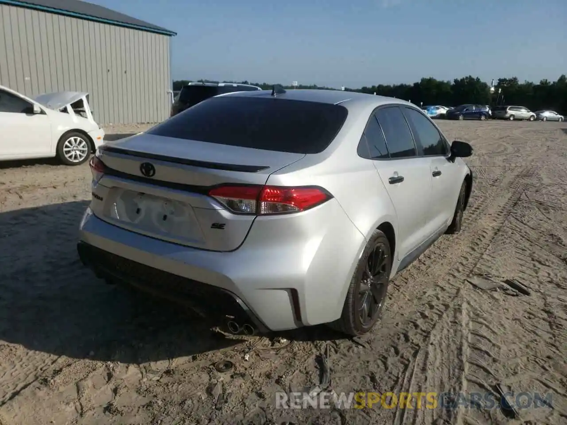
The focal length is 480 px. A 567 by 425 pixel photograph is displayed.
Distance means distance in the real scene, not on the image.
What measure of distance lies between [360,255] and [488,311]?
1.55m

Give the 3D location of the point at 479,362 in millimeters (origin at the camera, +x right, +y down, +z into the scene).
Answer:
(1254, 964, 3066)

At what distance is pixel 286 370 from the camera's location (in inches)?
116

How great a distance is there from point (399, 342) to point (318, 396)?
0.85 metres

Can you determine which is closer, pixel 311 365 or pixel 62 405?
pixel 62 405

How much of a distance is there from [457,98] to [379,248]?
64505 mm

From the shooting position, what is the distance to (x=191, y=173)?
2.61 metres

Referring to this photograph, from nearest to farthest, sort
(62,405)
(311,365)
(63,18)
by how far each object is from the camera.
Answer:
(62,405), (311,365), (63,18)

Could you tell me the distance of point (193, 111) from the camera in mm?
3791

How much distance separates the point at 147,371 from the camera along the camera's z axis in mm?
2883

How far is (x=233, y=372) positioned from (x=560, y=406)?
187 centimetres

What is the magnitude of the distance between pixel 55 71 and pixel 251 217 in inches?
653

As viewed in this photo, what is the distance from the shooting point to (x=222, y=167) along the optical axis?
2602 millimetres

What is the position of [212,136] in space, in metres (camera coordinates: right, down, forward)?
(-0.48, -0.51, 3.22)

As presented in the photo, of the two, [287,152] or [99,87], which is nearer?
[287,152]

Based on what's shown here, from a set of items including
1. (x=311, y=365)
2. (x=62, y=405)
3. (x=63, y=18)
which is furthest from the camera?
(x=63, y=18)

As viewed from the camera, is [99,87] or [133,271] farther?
[99,87]

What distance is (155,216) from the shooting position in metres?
2.79

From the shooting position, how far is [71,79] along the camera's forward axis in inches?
666

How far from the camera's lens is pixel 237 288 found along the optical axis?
2.56 metres

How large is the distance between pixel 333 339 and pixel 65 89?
54.7 ft

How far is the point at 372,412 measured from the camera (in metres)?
2.60

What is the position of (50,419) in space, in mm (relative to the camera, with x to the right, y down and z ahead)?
(-1196, 1059, 2451)
